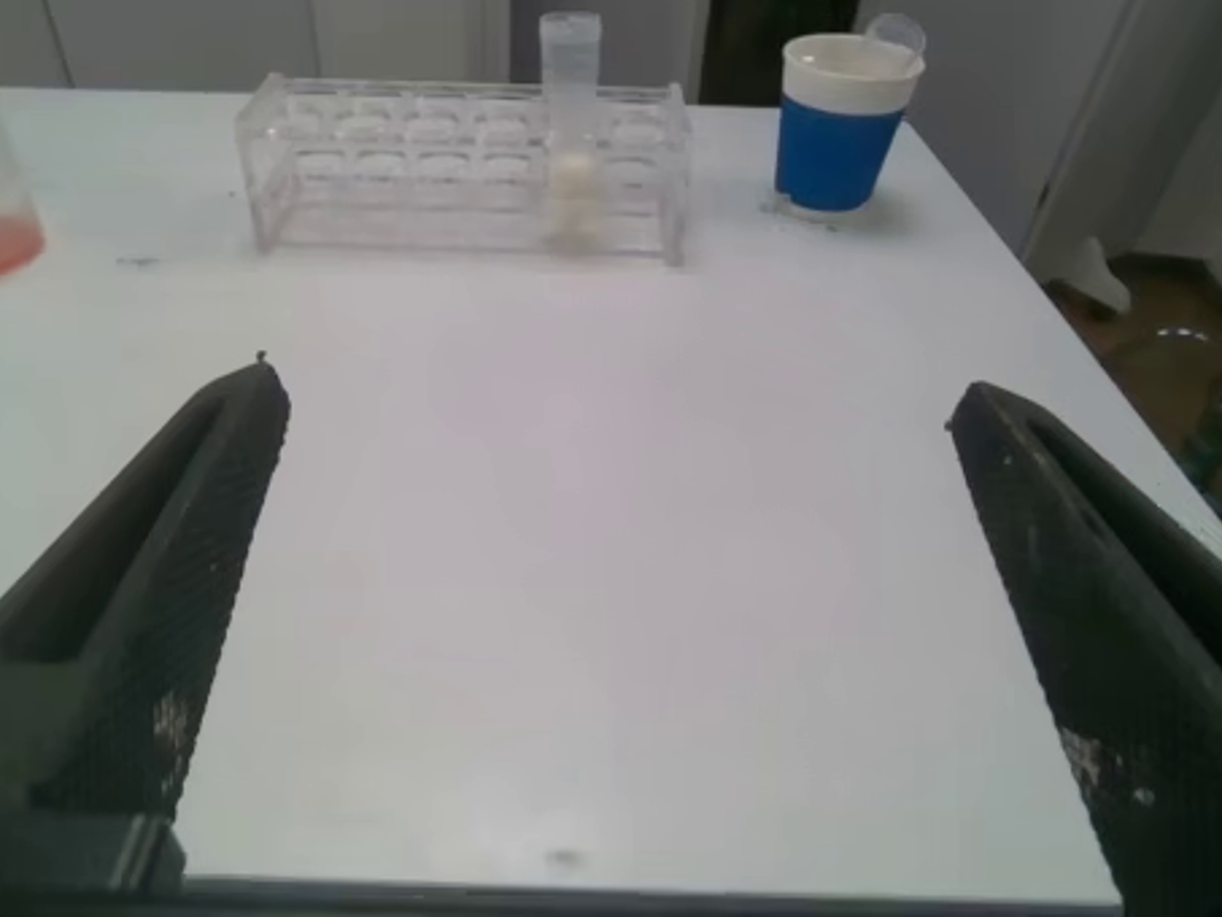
Q1. Work out how far the cup seen at (851,71) is from the camera's viewpoint.
A1. about 51.5 cm

Q2. Can you tell whether the cup seen at (851,71) is broader than 3 cm? True or false?
A2. true

Q3. How long is the cup seen at (851,71)?
A3. about 10.1 cm

